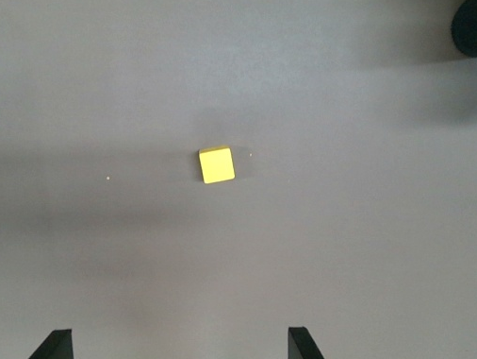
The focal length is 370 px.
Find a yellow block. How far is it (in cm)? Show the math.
Location: (216, 160)
Opposite edges: (214, 147), (219, 181)
Size in the image = √((219 - 214)² + (181 - 147)²) = 34 px
Real size ≈ 5.4 cm
Distance from the camera = focal length × real size / size in the image = 370 × 5.4 / 34 = 58.8 cm
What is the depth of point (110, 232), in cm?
65.8
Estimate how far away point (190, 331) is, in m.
0.71
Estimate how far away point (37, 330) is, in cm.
71.1
